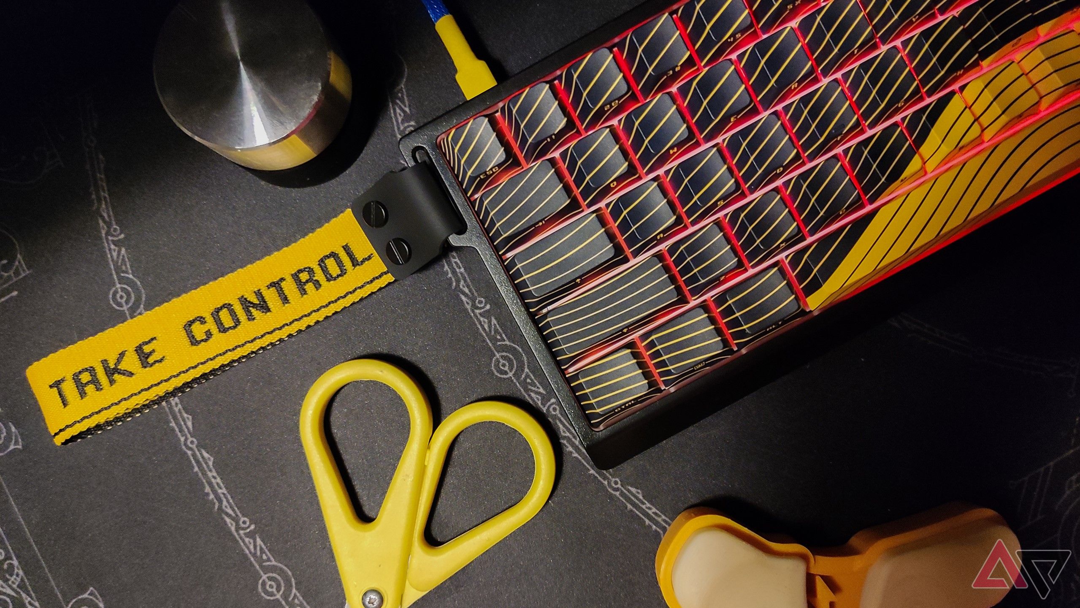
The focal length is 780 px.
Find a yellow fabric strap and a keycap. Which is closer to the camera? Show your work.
Yellow fabric strap: at (204, 330), depth ≈ 24.8 cm
Keycap: at (607, 308), depth ≈ 22.0 cm
Compare the depths: 22.0 < 24.8
Answer: keycap
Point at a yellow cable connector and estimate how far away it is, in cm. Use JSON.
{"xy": [464, 58], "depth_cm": 24.7}
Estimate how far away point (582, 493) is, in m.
0.260
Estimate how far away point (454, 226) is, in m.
0.227
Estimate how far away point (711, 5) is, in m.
0.218
